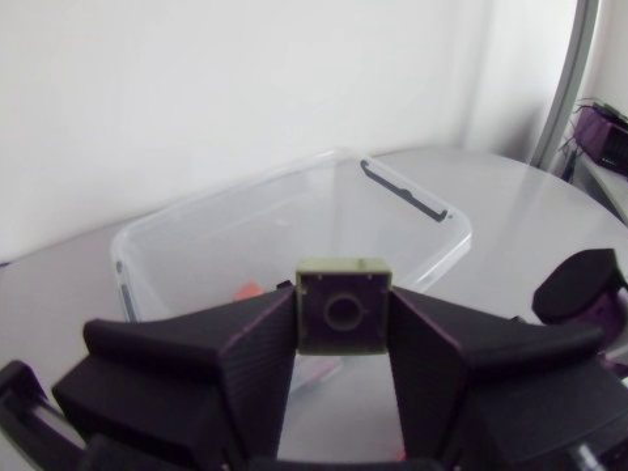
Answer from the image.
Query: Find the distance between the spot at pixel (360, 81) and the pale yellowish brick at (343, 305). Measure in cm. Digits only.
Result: 58.0
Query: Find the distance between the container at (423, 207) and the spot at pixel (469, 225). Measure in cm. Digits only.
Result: 5.8
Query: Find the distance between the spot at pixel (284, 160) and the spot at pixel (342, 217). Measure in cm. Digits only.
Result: 27.9
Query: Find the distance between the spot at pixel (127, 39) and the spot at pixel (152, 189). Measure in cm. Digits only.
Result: 28.2
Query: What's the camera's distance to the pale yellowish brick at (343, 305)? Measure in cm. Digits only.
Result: 9.5
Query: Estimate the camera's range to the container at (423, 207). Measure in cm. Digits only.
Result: 28.7
